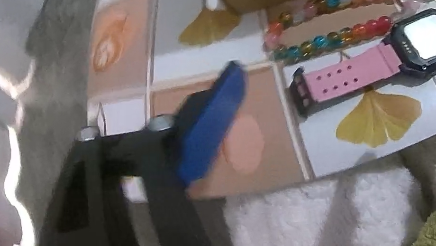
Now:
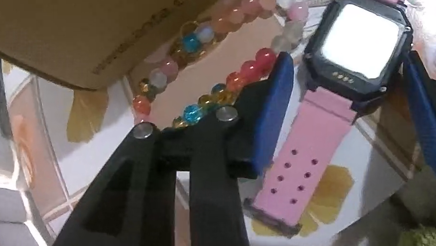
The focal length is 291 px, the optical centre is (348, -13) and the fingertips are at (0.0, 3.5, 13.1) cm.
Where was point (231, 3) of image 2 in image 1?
out of view
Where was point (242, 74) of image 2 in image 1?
[365, 26]
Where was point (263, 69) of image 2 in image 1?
[381, 28]
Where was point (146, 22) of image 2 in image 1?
out of view
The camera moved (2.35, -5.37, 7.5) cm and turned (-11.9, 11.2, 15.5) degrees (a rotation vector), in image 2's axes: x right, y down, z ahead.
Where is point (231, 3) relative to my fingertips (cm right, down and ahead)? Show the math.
Same point in image 1: out of view, so can't triangulate
Estimated depth ≈ 14.6 cm
Right of the camera ≈ -6.2 cm
Down from the camera ≈ 0.9 cm
From the fingertips = (right, down, depth) - fingertips = (-6.2, 0.9, 14.6) - (0.0, 3.5, 13.1) = (-6.2, -2.6, 1.5) cm
Is that point where the fingertips would close? no
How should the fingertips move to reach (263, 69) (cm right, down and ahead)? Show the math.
Same point in image 1: (381, 28)
Lens distortion: small
With the camera's turn undone = (381, 28) rotated by (11.9, -11.2, -15.5) degrees = (326, -35)
Shift in y = -35 - 69 = -104 px
Pixels from centre = -35 - (-13) = -22 px
Depth = (focal length × move down - pixels from centre × move ahead) / shift = (291 × (-5.37) - (-22) × 7.5) / (-104) = (-1562.67 - (-165)) / (-104) = -1397.67 / (-104) = 13.4 cm
Right of the camera ≈ -4.2 cm
Down from the camera ≈ 4.0 cm
From the fingertips = (right, down, depth) - fingertips = (-4.2, 4.0, 13.4) - (0.0, 3.5, 13.1) = (-4.2, 0.5, 0.3) cm
Is that point where the fingertips would close? maybe
